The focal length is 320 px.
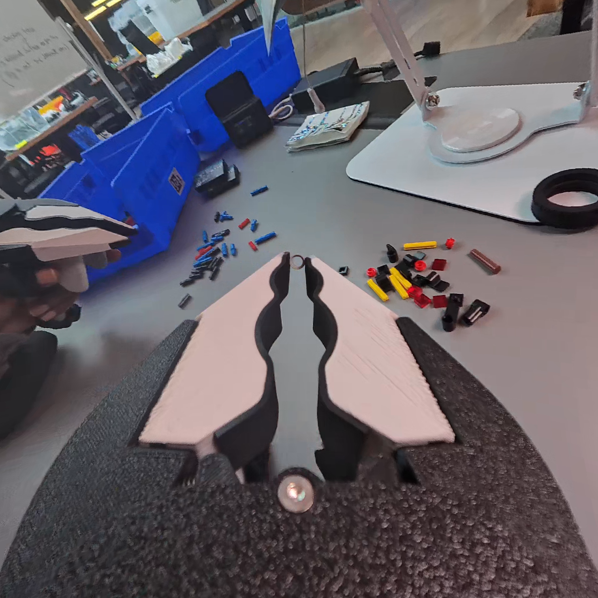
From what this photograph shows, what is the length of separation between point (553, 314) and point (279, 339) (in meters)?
0.17

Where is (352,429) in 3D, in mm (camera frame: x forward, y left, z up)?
(69, -11, -28)

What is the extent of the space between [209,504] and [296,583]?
17mm

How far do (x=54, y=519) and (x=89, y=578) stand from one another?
1.5cm

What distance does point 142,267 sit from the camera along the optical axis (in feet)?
1.39

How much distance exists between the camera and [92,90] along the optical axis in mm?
2675

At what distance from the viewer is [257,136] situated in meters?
0.54

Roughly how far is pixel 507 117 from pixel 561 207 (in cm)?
13.2

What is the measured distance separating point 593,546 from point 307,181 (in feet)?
1.19

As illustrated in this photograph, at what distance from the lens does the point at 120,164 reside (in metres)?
0.60

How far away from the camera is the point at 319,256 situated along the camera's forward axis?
287 mm

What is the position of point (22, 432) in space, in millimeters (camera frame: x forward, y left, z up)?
(314, 268, -128)

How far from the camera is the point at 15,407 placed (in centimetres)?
31.5

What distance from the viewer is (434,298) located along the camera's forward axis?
0.21m

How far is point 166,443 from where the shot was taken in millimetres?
64

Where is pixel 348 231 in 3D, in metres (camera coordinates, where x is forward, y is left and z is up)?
(0.290, -0.046, 0.063)

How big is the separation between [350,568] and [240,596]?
0.01m

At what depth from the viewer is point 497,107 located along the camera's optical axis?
28.6 centimetres
